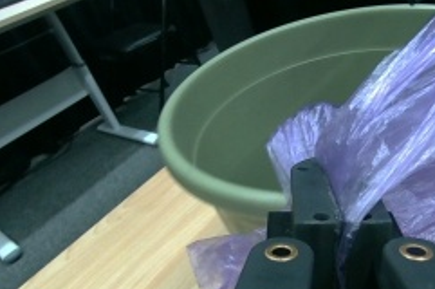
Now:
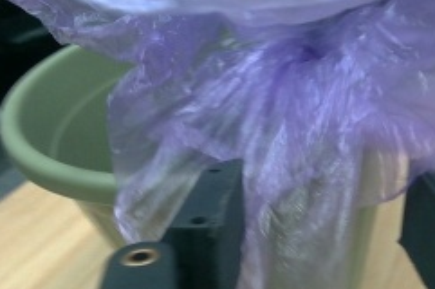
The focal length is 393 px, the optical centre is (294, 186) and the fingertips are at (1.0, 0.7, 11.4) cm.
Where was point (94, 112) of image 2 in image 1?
[223, 120]
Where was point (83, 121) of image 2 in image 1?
[214, 129]
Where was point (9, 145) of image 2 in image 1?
[167, 155]
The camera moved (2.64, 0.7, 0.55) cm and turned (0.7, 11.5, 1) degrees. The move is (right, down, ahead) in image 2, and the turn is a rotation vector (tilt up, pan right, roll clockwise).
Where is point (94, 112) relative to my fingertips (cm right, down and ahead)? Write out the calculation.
Match in image 1: (223, 120)
Lens distortion: small
With the camera's turn undone = (223, 120) rotated by (-0.7, -11.5, -1) degrees = (136, 123)
Parallax in x = 136 - 94 = 42 px
Pixels from centre = 136 - 294 = -158 px
Depth = (focal length * move right - pixels from centre * move ahead) / parallax = (393 * 2.64 - (-158) * 0.55) / 42 = (1037.52 - (-86.9)) / 42 = 1124.42 / 42 = 26.8 cm
Right of the camera = (x - centre x) * depth / focal length = (94 - 294) * 26.8 / 393 = -13.6 cm
Down from the camera = (y - centre y) * depth / focal length = (112 - 186) * 26.8 / 393 = -5.0 cm
Offset = (right, down, depth) - fingertips = (-13.6, -5.0, 26.8) - (1.0, 0.7, 11.4) = (-14.6, -5.7, 15.4) cm
Between the fingers? no
